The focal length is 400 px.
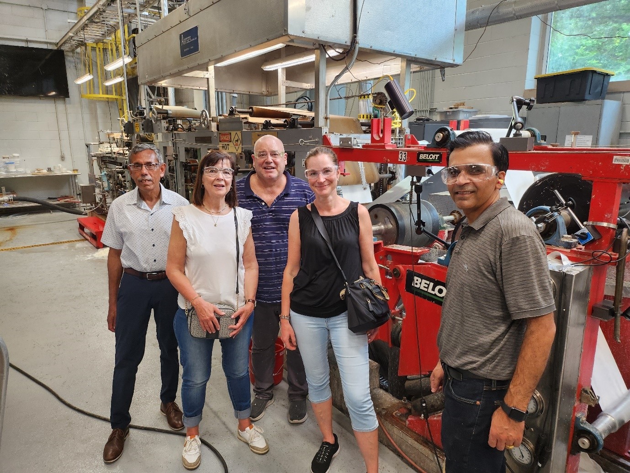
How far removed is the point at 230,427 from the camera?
93.4 inches

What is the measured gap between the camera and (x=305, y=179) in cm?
335

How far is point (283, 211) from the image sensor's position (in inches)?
87.0

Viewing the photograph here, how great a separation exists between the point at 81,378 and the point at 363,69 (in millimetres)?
4392

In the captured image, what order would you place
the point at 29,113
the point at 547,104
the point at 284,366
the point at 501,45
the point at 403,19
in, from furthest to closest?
the point at 29,113
the point at 501,45
the point at 547,104
the point at 403,19
the point at 284,366

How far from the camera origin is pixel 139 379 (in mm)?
2879

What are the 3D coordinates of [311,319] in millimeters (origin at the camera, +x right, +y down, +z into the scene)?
(-15, 379, 1842)

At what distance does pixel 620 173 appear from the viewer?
1.58 metres

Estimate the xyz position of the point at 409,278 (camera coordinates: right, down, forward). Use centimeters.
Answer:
(48, 21, 204)

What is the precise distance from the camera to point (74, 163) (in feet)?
34.9

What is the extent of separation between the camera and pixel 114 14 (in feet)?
26.8

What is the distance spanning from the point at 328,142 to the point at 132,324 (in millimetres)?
1904

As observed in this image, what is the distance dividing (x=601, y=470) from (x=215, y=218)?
2.17 m

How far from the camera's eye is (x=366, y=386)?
181 cm

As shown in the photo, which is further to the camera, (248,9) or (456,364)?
(248,9)

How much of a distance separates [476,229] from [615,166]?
0.84 metres

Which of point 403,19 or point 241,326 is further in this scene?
point 403,19

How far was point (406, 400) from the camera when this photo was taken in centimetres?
240

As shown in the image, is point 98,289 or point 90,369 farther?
point 98,289

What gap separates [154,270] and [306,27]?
2.22 meters

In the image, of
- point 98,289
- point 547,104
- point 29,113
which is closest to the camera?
point 98,289

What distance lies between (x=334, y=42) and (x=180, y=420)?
2.98 meters

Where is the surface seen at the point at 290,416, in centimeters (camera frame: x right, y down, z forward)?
(-14, 107, 240)
